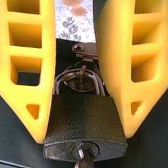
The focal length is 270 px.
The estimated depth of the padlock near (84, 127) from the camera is 9.9 centimeters.
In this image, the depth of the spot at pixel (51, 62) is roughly 9.0 centimeters.
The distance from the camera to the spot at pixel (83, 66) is 13.3 centimeters.
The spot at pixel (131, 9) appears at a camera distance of 9.1 centimeters.
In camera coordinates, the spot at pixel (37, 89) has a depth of 9.2 centimeters.
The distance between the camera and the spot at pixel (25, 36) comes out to 9.3 centimeters.
